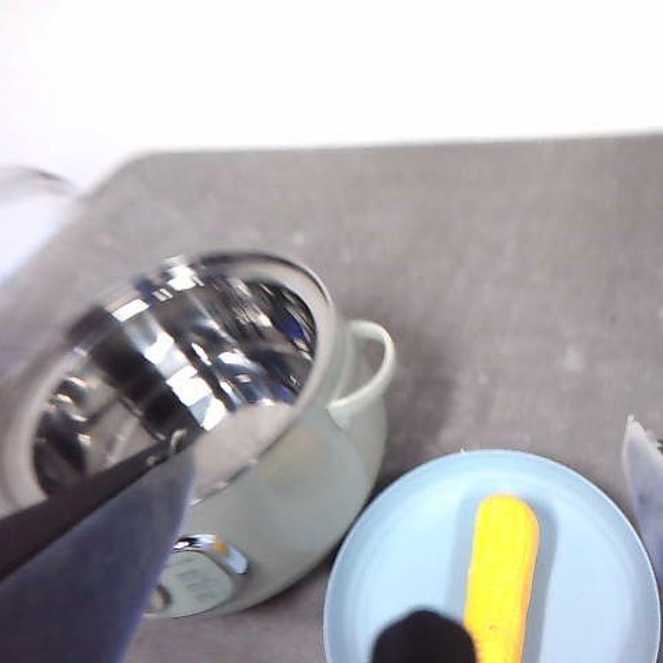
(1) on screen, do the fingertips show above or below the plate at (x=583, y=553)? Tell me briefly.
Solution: In the image, the fingertips are above the plate at (x=583, y=553).
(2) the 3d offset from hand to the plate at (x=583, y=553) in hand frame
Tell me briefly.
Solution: Shift 0.107 m right, 0.201 m down and 0.200 m forward.
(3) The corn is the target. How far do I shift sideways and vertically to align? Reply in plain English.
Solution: 0.053 m right and 0.187 m down to line up with the corn.
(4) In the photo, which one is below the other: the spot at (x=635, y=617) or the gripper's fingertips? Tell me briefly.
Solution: In the photo, the spot at (x=635, y=617) is below the gripper's fingertips.
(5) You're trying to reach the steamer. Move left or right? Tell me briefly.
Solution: Left.
